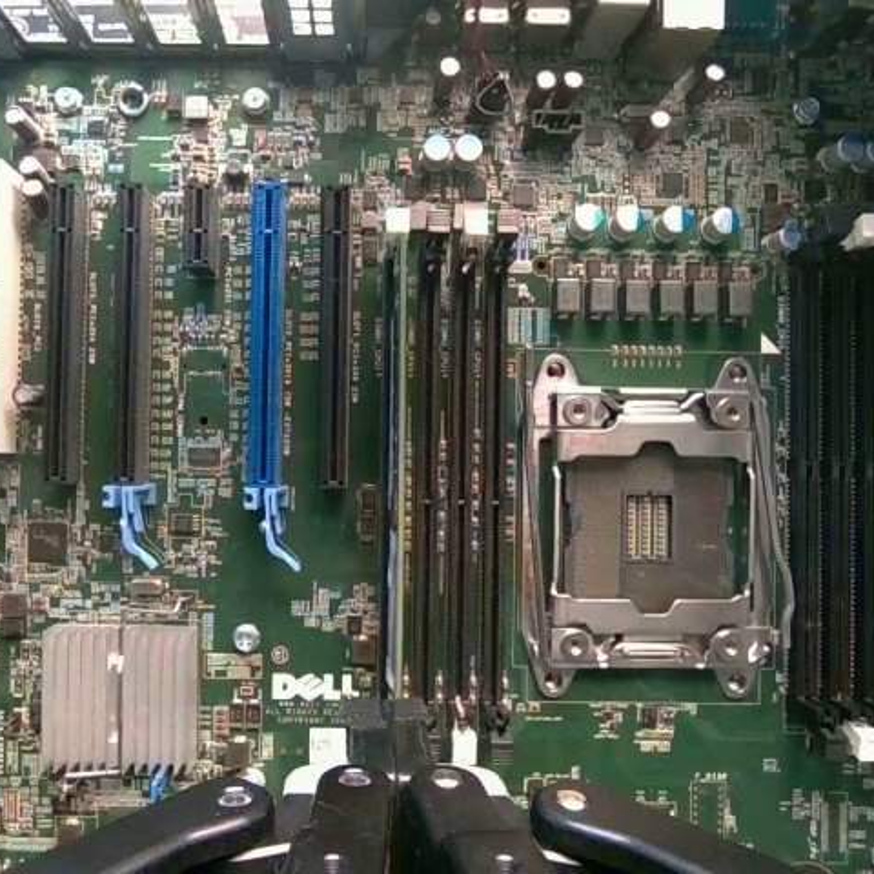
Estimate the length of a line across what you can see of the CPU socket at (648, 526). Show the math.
Actual span: about 8.4 cm
Edge pixels: (647, 668), (650, 389)
Span in pixels = sqrt((650 - 647)^2 + (668 - 389)^2) = 279 px
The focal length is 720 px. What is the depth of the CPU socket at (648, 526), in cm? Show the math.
Depth = focal length * actual span / span in pixels = 720 * 8.4 / 279 = 21.7 cm
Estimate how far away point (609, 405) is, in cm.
21.6
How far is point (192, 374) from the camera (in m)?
0.22
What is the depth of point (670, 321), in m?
0.22
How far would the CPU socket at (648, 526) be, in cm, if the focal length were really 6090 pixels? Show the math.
Depth = focal length * actual span / span in pixels = 6090 * 8.4 / 279 = 183.4 cm
